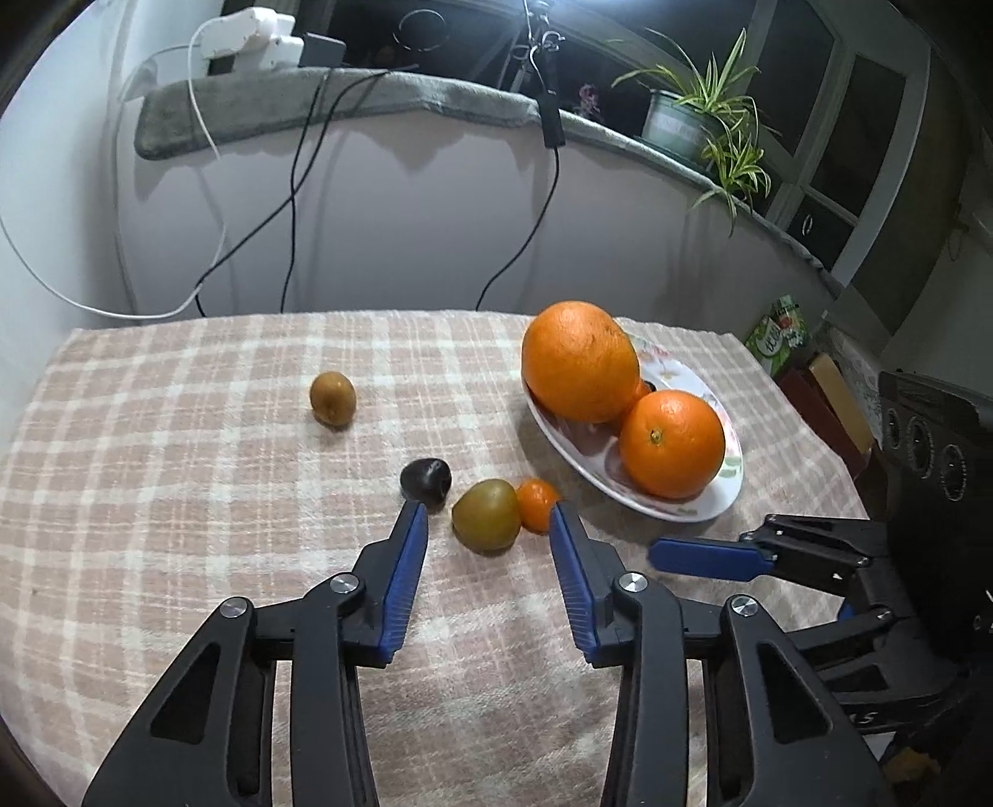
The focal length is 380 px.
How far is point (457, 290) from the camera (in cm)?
48.1
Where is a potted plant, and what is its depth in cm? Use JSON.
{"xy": [689, 120], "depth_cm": 39.7}
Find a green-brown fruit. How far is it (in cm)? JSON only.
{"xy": [486, 515], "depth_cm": 16.8}
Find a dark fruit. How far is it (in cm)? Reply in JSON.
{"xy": [426, 479], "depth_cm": 17.9}
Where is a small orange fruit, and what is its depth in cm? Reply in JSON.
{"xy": [537, 503], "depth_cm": 18.7}
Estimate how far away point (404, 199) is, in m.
0.367
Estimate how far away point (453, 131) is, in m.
0.320
